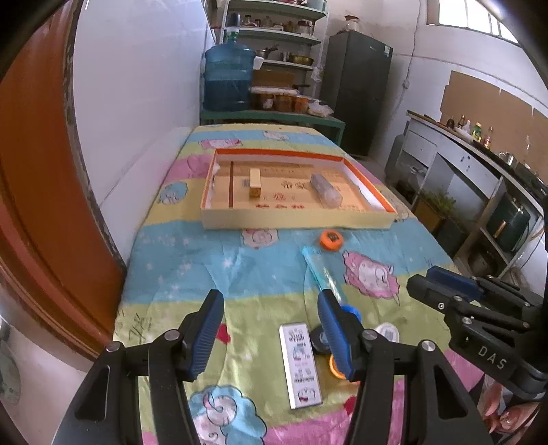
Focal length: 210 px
**Question:** What's the z-distance of the table @ (191, 259) from the camera, in centimetres? A rough figure will do. Just the number.
**Answer:** 23

**Question:** What depth would a depth sensor at the camera report for the wooden block @ (255, 183), in centimetres? A rough figure will do. Just the number.
**Answer:** 33

**Question:** How far does the camera sit from the orange-rimmed box @ (294, 219), in centimetres? A rough figure will do. Just the number.
**Answer:** 28

**Question:** Measure the orange-rimmed box @ (294, 219) to the wooden block @ (255, 183), straight line. Answer in centimetres. A rough figure will do. Just the number.
**Answer:** 10

**Question:** Give me the depth of the black disc @ (319, 338). Answer in centimetres. A rough figure will do. Just the number.
**Answer:** 17

**Question:** How far from the camera would you say pixel (204, 160) is, in centimetres? A rough figure will do. Just the number.
**Answer:** 43

